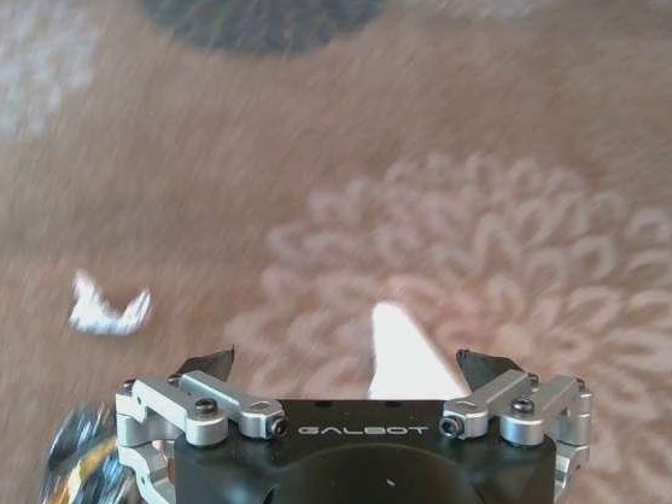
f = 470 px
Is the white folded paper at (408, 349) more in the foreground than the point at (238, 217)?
yep
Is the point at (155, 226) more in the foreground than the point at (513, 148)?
yep
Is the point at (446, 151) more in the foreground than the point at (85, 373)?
nope
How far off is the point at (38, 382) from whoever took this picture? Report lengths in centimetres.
around 35.4 cm
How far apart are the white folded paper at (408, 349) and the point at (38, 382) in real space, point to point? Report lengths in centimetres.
around 28.5 cm
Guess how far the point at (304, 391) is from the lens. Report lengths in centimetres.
around 36.2 cm
